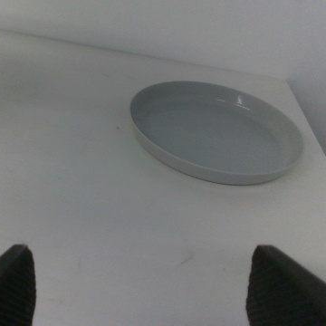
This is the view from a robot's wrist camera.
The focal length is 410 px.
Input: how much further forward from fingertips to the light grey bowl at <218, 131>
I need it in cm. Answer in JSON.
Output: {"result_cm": 33.8}
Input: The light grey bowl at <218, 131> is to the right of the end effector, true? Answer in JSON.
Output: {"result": true}
